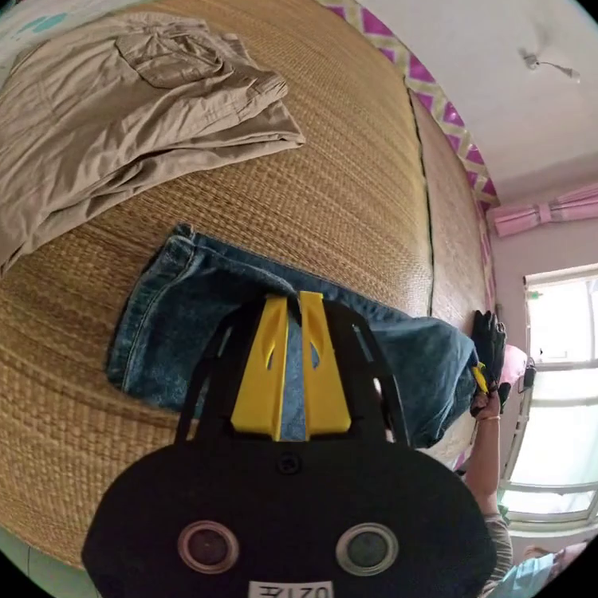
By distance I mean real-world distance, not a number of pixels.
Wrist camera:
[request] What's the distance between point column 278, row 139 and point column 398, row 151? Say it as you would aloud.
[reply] seventy-one centimetres
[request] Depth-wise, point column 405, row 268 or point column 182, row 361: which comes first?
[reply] point column 182, row 361
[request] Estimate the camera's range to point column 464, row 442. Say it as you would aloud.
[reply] one hundred nineteen centimetres
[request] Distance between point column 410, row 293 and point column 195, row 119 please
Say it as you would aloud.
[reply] seventy-two centimetres
